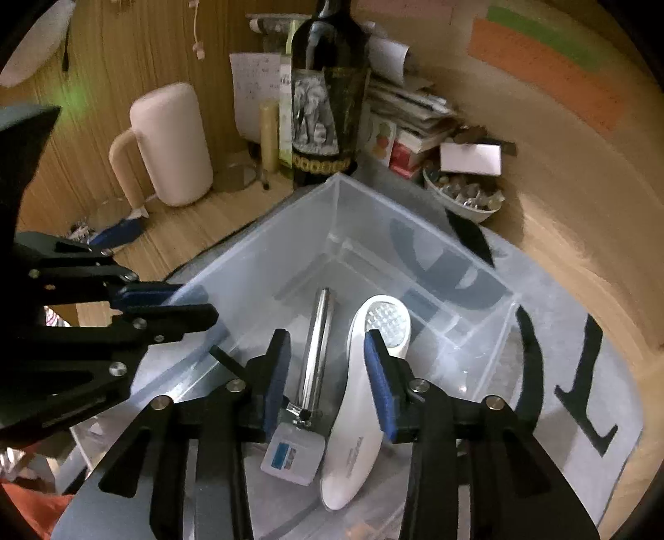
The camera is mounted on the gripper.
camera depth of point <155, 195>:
29.8 centimeters.
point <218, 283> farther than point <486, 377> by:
3.6 centimeters.
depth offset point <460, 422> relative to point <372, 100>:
-15.5 centimeters.
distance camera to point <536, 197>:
24.0 centimeters.
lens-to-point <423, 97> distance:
21.3 centimeters.
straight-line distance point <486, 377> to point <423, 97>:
26.8 centimeters.
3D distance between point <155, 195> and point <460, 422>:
40.5 centimeters.
